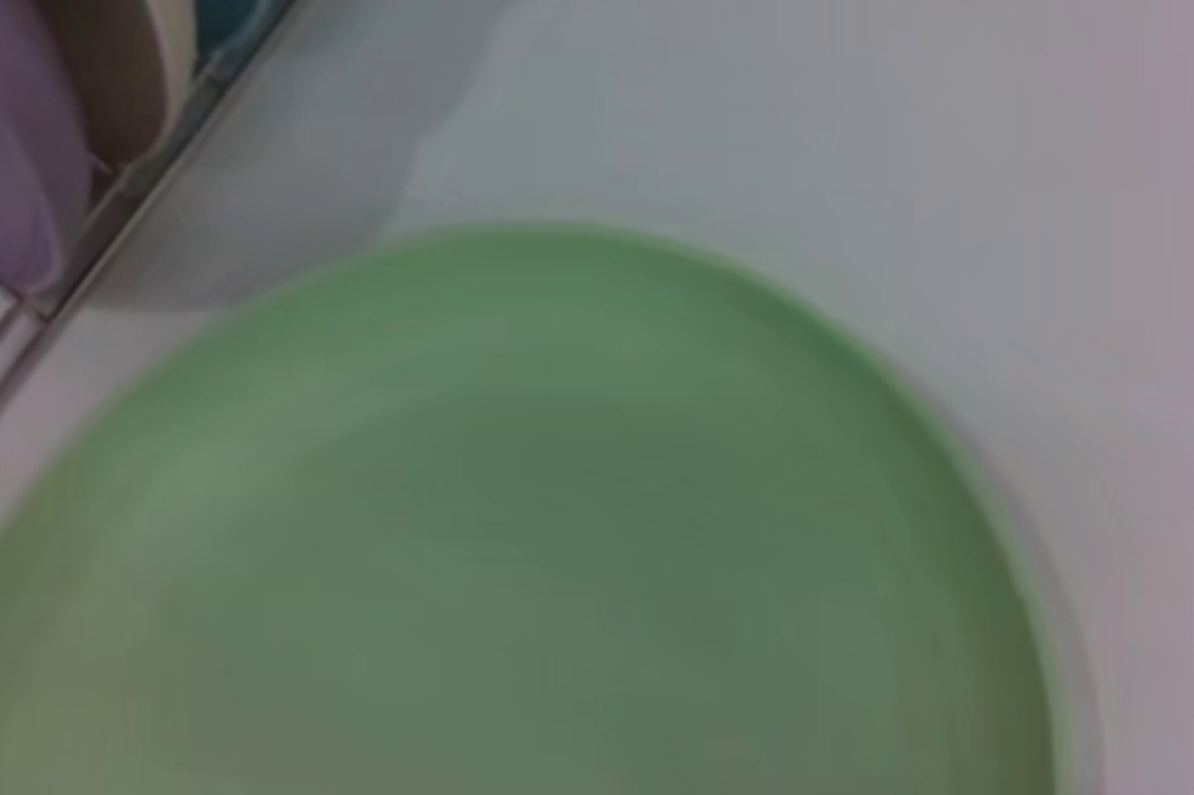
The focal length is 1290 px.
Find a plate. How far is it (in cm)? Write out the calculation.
Position in the image: (521, 514)
Edges: (18, 514), (983, 514)
Size in the image = 983 − 18 = 965 px
True size ≈ 21.4 cm
Distance from the camera = focal length × true size ÷ size in the image = 1290 × 21.4 ÷ 965 = 28.6 cm
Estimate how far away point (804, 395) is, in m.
0.282
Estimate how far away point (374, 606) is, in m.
0.287
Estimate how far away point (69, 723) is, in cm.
28.5
